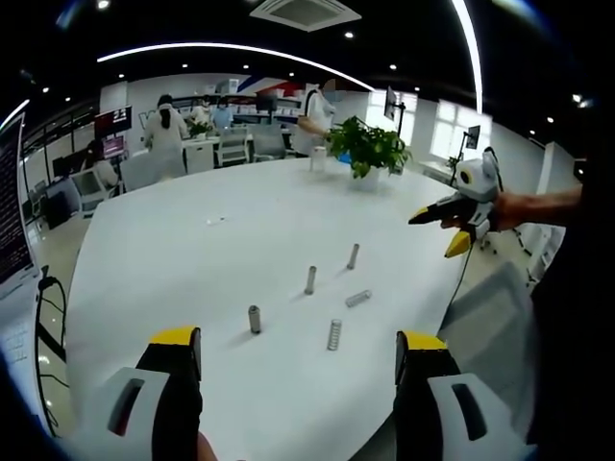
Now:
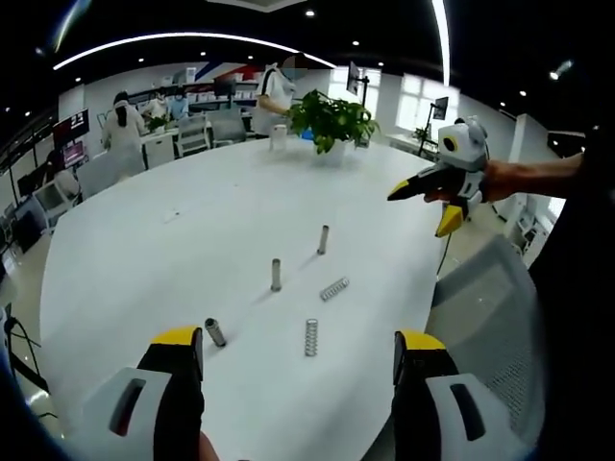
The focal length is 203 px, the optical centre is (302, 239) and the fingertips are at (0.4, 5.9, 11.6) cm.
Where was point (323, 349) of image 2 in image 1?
[343, 347]
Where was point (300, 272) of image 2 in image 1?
[331, 281]
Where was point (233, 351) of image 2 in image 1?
[265, 339]
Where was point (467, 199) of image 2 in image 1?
[475, 226]
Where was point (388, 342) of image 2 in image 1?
[392, 344]
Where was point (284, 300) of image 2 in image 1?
[315, 302]
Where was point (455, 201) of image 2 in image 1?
[465, 227]
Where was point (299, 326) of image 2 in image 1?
[325, 324]
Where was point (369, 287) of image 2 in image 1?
[389, 301]
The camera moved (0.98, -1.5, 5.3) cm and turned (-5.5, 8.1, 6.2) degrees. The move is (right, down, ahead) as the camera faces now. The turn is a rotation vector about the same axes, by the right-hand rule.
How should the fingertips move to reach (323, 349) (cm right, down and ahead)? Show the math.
In image 1: (343, 347)
Lens distortion: large, but it mostly cancels out here
Corrected for the turn = (343, 347) rotated by (5.5, -8.1, -6.2) degrees = (322, 318)
Shift in y = 318 - 349 = -31 px
Pixels from centre = 318 - 239 = 79 px
Depth = (focal length * move down - pixels from centre * move ahead) / shift = (203 * (-1.5) - 79 * 5.3) / (-31) = (-304.5 - 418.7) / (-31) = -723.2 / (-31) = 23.3 cm
Right of the camera ≈ 2.7 cm
Down from the camera ≈ 14.2 cm
Offset = (right, down, depth) - fingertips = (2.7, 14.2, 23.3) - (0.4, 5.9, 11.6) = (2.3, 8.3, 11.7) cm
Between the fingers? no
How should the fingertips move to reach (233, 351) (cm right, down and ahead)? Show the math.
In image 1: (265, 339)
Lens distortion: too large to triangulate
Depth by eye ≈ 21.7 cm
Right of the camera ≈ -8.6 cm
Down from the camera ≈ 14.0 cm
Offset = (right, down, depth) - fingertips = (-8.6, 14.0, 21.7) - (0.4, 5.9, 11.6) = (-9.0, 8.1, 10.1) cm
Between the fingers? no
